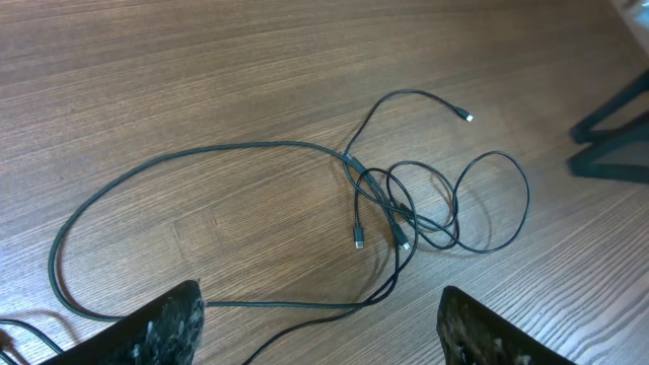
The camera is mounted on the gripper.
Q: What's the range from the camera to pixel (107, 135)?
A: about 32.1 cm
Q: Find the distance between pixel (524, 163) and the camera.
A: about 48.3 cm
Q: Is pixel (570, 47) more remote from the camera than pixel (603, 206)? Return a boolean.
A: true
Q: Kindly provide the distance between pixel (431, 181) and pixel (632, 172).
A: about 20.9 cm
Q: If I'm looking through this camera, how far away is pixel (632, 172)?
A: about 22.9 cm
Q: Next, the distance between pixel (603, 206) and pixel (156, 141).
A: about 63.7 cm
